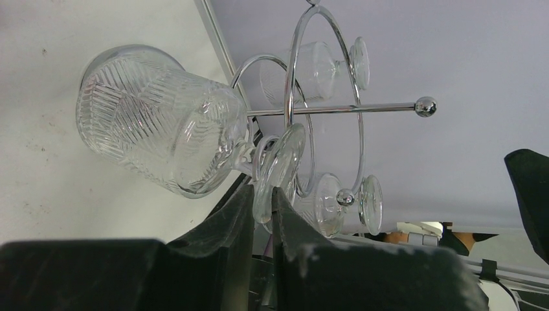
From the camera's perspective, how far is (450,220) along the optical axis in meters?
0.623

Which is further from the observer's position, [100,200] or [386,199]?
[386,199]

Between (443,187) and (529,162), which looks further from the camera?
(443,187)

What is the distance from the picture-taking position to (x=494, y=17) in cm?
35.7

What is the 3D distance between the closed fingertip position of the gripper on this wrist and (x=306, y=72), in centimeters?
21.5

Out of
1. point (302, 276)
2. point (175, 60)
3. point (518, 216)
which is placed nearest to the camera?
point (302, 276)

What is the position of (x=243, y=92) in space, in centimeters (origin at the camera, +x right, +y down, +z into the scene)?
(-5.6, -12.7, 54.1)

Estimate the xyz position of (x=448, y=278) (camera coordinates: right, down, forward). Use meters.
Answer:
(0.020, 0.014, 0.032)

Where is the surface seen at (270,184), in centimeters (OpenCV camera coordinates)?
(-0.1, 1.3, 14.6)

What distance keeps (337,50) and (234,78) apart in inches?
6.98

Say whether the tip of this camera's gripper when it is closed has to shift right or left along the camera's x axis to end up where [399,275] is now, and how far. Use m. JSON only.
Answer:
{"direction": "right", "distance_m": 0.019}

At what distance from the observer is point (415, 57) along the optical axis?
16.61 inches

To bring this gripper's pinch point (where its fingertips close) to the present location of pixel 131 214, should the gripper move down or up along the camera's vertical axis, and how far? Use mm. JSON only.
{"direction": "down", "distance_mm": 48}

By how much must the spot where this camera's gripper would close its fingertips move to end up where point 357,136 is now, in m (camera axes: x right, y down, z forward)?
(0.173, -0.062, 0.405)

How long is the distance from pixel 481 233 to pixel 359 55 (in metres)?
0.631

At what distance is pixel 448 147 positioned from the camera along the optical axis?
50.4 centimetres

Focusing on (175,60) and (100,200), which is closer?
(100,200)

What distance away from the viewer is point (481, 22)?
0.365 m

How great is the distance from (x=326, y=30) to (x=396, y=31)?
10.5 cm

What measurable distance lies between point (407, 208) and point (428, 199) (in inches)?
2.20

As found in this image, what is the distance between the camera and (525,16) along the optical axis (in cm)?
34.8

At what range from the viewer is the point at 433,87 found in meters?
0.440

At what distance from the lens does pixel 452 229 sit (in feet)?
2.092

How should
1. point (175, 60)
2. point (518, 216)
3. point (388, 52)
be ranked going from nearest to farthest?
point (175, 60) < point (388, 52) < point (518, 216)

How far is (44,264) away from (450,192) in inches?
26.26

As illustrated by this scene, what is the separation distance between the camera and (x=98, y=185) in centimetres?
29.7

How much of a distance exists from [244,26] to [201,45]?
0.114 meters
